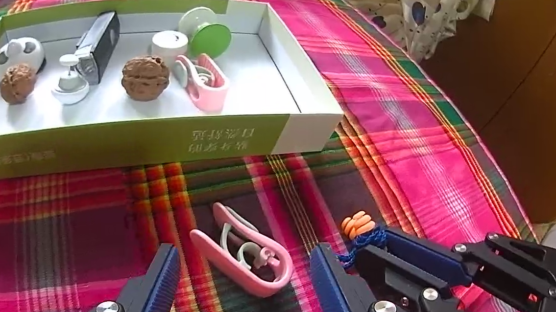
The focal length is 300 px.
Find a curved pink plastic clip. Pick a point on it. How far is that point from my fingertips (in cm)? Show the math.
Where the fingertips would meet: pixel (244, 251), depth ~ 13.1 cm
Curved pink plastic clip: pixel (268, 252), depth ~ 13.2 cm
Ahead = object depth - fingertip depth = 13.2 - 13.1 = 0.1 cm
Right of the fingertips ~ 1.1 cm
Down from the fingertips ~ 0.1 cm
Total distance = sqrt(ahead**2 + right**2 + down**2) = sqrt(0.1**2 + 1.1**2 + 0.1**2) = 1.1 cm
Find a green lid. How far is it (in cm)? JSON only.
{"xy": [213, 37], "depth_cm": 20.9}
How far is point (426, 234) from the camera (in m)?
0.176
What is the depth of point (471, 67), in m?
0.740
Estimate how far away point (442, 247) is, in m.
0.127
